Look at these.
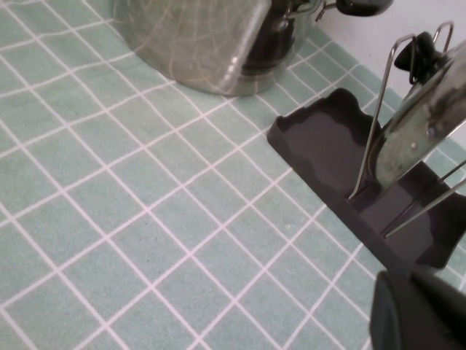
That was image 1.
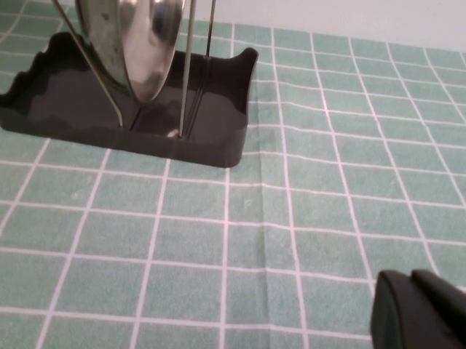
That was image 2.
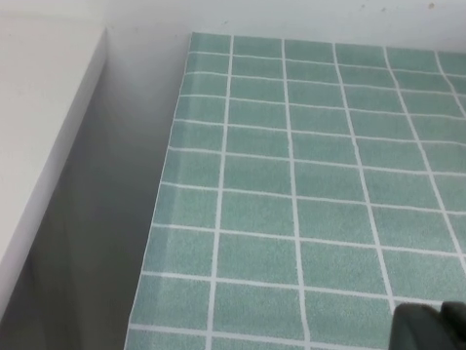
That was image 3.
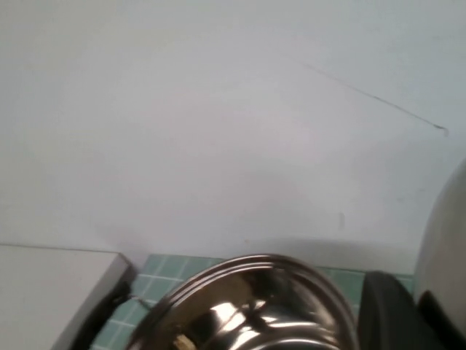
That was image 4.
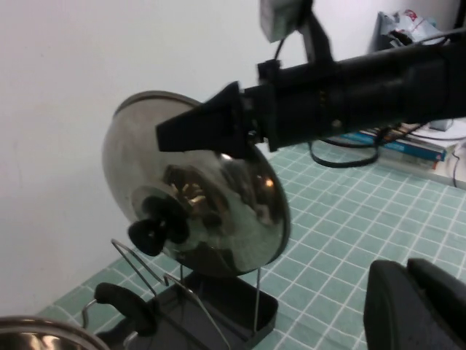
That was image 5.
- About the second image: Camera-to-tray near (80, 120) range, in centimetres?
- Maybe 37.8 cm.
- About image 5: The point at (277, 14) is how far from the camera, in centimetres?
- Estimated at 30.4 cm.
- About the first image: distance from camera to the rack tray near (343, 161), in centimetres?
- Roughly 47.4 cm.
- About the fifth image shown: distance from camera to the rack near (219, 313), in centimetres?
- Around 59.5 cm.
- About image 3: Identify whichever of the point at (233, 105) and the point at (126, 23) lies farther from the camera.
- The point at (126, 23) is further away.
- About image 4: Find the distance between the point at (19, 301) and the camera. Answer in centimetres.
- Somewhere near 82.7 cm.
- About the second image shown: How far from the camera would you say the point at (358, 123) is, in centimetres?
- It's about 43.5 cm away.
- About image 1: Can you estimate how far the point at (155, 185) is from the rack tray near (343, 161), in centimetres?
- Approximately 21.7 cm.
